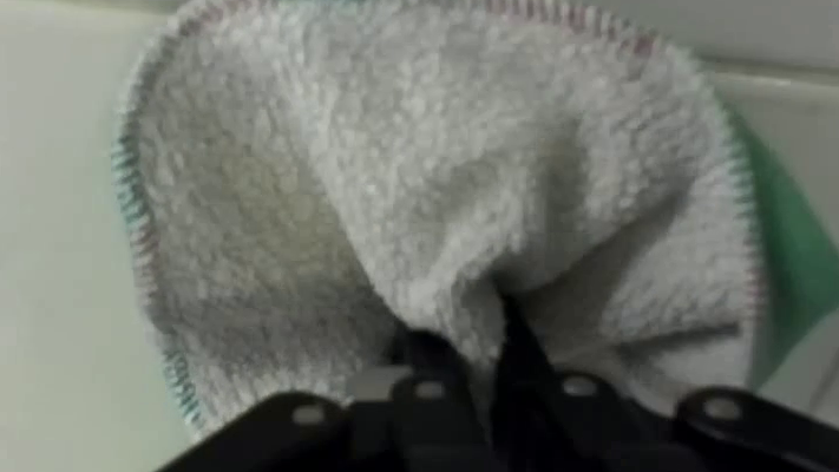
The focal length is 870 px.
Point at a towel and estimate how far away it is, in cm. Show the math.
Position in the image: (418, 145)
Opposite edges: (123, 212), (784, 172)
Apparent size = sqrt((784 - 123)**2 + (212 - 172)**2) = 662 px
True size ~ 12.1 cm
Depth = focal length * true size / apparent size = 870 * 12.1 / 662 = 15.9 cm
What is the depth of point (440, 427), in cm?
11.7
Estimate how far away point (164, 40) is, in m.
0.14
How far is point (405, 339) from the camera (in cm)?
15.3
